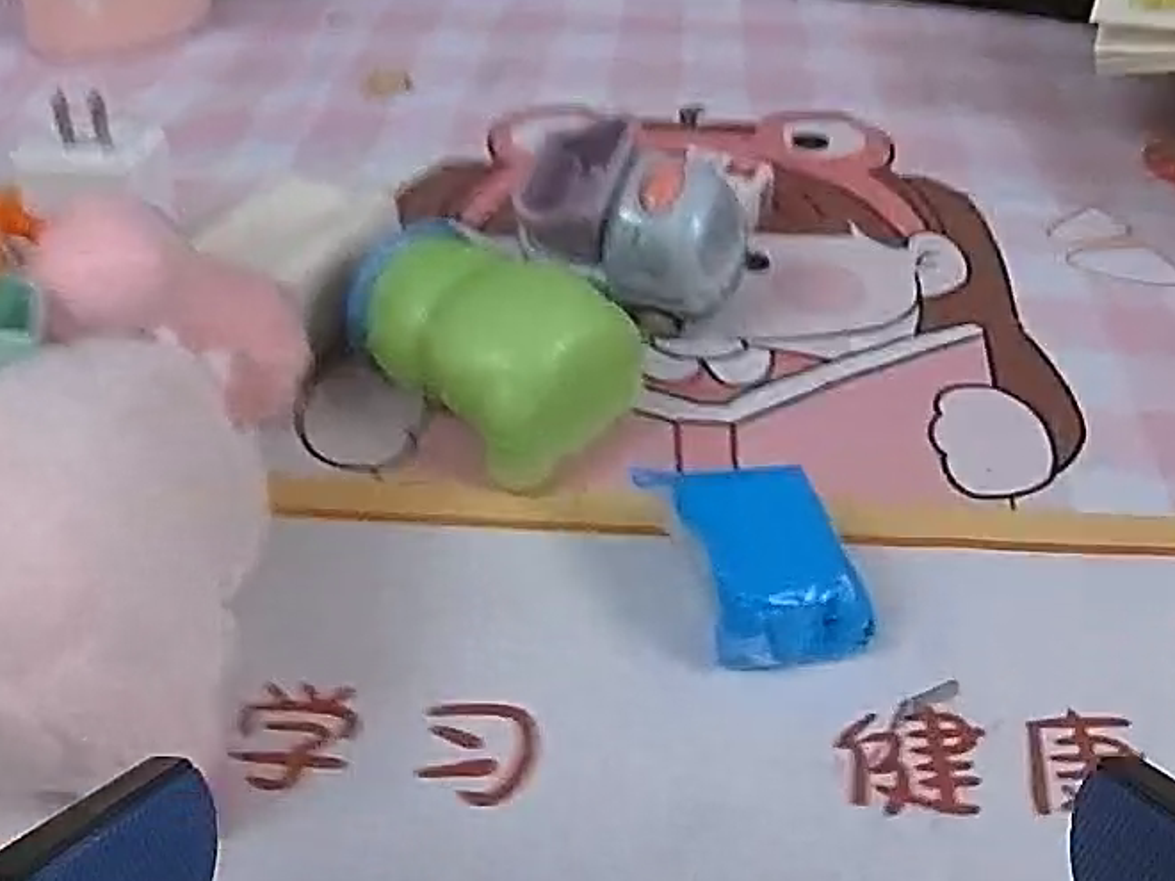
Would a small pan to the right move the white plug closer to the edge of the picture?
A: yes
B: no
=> A
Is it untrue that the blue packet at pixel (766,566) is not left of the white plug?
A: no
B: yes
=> A
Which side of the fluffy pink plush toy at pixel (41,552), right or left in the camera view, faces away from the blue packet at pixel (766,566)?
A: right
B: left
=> B
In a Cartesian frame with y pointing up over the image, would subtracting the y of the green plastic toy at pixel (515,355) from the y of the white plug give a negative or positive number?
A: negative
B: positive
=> B
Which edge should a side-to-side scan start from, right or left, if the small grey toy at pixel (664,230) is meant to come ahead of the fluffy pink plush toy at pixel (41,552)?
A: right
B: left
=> A
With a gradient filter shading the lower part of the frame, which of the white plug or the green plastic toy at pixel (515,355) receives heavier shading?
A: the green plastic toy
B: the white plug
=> A
